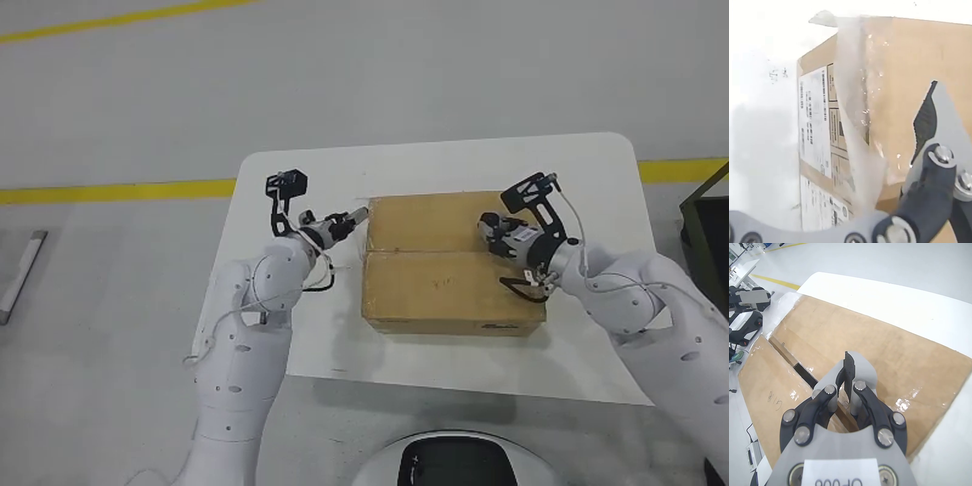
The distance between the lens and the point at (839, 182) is 21 cm.
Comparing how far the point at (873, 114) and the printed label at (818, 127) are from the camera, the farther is the printed label at (818, 127).
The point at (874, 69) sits 17 cm from the camera.
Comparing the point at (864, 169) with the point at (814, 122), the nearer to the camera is the point at (864, 169).
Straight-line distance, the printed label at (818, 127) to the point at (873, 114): 9 cm.
